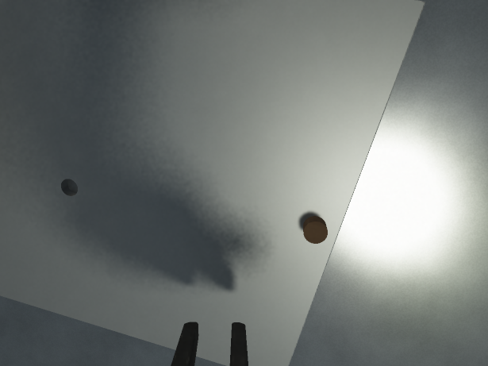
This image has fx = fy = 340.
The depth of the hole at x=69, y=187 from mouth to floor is 0.2 in.
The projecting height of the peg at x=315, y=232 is 0.3 in.
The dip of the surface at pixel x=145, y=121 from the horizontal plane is 0 deg.
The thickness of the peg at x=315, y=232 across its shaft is 0.4 in.
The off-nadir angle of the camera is 17 deg.
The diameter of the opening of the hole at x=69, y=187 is 0.4 in.
